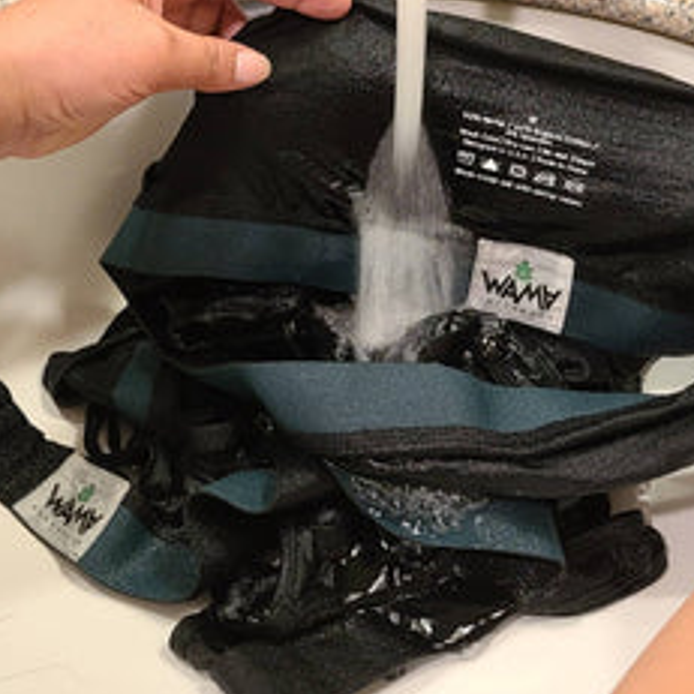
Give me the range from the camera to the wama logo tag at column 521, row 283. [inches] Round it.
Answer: 29 in.
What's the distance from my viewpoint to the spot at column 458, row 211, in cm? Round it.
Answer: 73 cm.
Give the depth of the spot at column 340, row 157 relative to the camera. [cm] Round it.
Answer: 72 cm.
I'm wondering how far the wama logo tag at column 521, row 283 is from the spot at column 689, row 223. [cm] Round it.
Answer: 9 cm.
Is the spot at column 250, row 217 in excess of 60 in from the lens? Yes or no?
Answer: No.
